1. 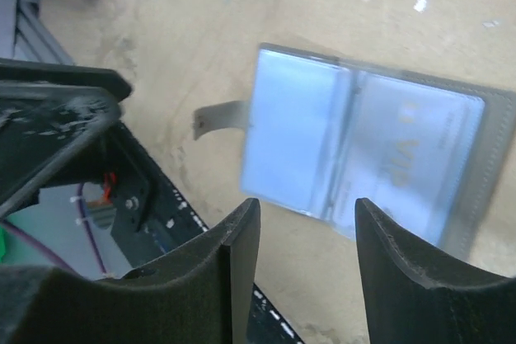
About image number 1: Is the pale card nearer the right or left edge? right
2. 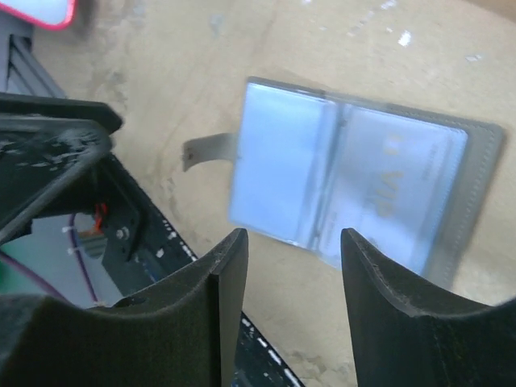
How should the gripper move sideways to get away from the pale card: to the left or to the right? left
